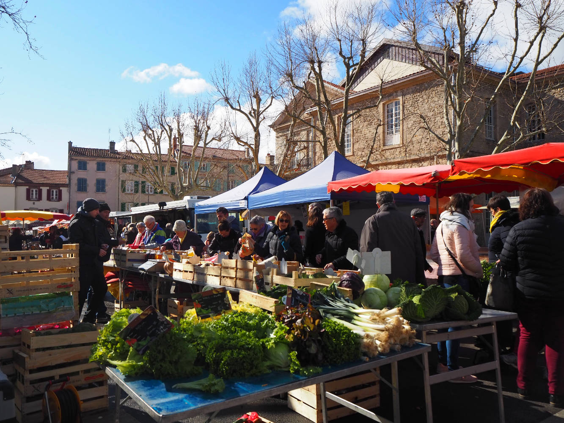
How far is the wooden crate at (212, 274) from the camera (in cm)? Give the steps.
Endpoints: (213, 265), (213, 284)
True size ≈ 21.4 cm
Size in pixels = 284 - 265 = 19 px
Focal length ≈ 430 px
Depth = focal length · true size / size in pixels = 430 · 21.4 / 19 = 484.3 cm
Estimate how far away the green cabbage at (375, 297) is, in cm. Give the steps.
Endpoints: (360, 299), (387, 299)
True size ≈ 19.4 cm
Size in pixels = 387 - 360 = 27 px
Depth = focal length · true size / size in pixels = 430 · 19.4 / 27 = 309.0 cm
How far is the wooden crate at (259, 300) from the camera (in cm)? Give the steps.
Endpoints: (239, 293), (283, 309)
True size ≈ 34.9 cm
Size in pixels = √((283 - 239)² + (309 - 293)²) = 47 px
Depth = focal length · true size / size in pixels = 430 · 34.9 / 47 = 319.3 cm
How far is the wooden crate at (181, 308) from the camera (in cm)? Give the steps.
Endpoints: (167, 306), (193, 306)
True size ≈ 32.9 cm
Size in pixels = 193 - 167 = 26 px
Depth = focal length · true size / size in pixels = 430 · 32.9 / 26 = 544.1 cm
